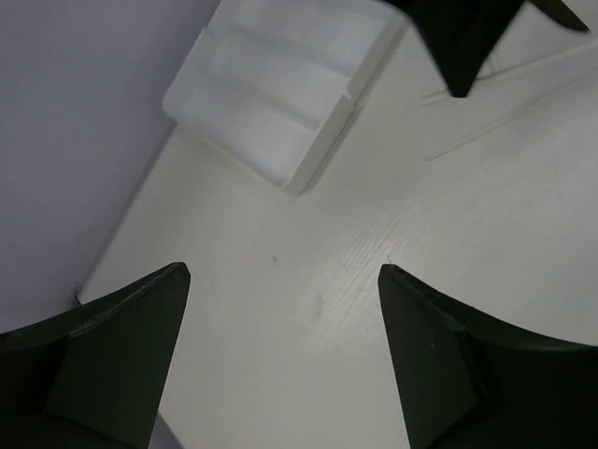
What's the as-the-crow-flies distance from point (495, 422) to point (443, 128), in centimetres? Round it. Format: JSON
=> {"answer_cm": 38}
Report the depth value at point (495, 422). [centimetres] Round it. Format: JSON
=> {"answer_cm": 7}
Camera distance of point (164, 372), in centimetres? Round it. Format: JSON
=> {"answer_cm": 13}
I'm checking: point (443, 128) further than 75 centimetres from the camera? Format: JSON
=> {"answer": false}
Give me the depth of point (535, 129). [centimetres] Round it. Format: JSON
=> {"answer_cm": 36}
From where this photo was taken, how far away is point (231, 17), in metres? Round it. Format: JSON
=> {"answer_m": 0.55}
